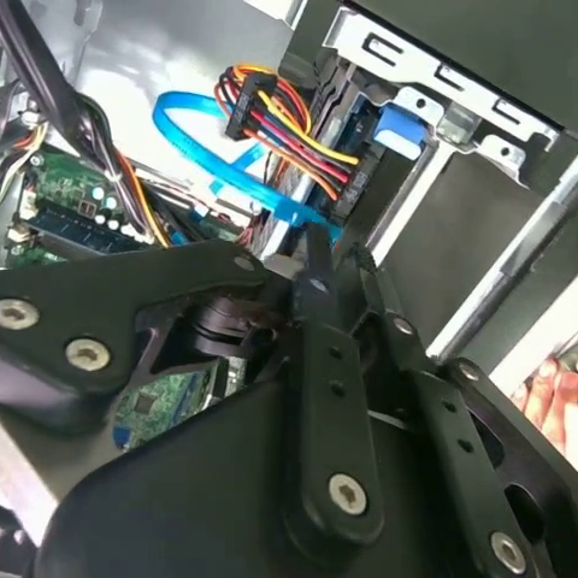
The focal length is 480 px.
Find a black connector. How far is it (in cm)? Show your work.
Position in the image: (258, 81)
Endpoints: (236, 140), (264, 73)
Apparent span = √((264 − 236)² + (140 − 73)²) = 73 px
Physical span ≈ 2.5 cm
Distance = focal length × physical span / apparent span = 480 × 2.5 / 73 = 16.4 cm
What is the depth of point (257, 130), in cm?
17.2
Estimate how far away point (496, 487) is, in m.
0.076
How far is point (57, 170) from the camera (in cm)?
31.1
